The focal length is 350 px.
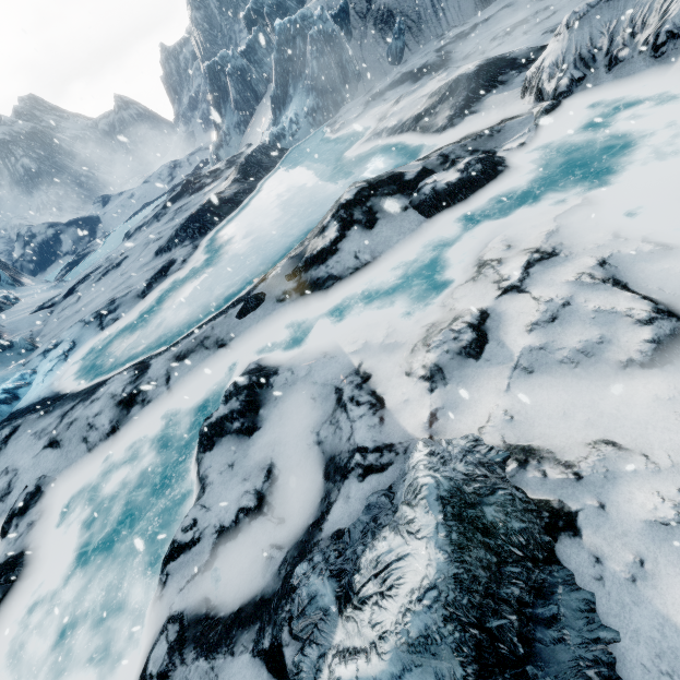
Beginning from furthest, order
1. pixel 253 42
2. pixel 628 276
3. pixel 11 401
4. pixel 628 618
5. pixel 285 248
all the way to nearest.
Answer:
1. pixel 253 42
2. pixel 11 401
3. pixel 285 248
4. pixel 628 276
5. pixel 628 618

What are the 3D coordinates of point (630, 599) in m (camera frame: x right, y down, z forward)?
(1.88, 1.68, 2.26)

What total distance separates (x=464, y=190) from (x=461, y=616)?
284 inches

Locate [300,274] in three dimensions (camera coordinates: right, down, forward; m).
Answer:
(-0.89, -1.49, 7.92)

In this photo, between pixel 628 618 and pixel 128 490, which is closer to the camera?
pixel 628 618

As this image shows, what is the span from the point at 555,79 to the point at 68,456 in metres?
14.1

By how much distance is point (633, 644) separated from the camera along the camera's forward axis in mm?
2134

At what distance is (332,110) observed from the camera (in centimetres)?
2340

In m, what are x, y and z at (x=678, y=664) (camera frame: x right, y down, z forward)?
(1.95, 1.87, 2.01)

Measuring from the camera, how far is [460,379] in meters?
4.13

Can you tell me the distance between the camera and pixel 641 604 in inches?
87.7

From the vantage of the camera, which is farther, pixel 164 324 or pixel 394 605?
pixel 164 324

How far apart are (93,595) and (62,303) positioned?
881 inches

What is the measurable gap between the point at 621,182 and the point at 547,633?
20.7 feet

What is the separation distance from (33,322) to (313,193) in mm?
19210

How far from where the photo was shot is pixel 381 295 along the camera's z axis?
666 cm

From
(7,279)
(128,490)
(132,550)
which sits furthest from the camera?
(7,279)

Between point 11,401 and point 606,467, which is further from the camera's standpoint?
point 11,401

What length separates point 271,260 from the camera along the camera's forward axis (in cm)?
1103

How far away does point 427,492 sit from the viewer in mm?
2387

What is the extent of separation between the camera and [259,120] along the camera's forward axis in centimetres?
3225

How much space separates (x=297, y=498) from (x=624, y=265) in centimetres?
481

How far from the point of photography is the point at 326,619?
2395 mm
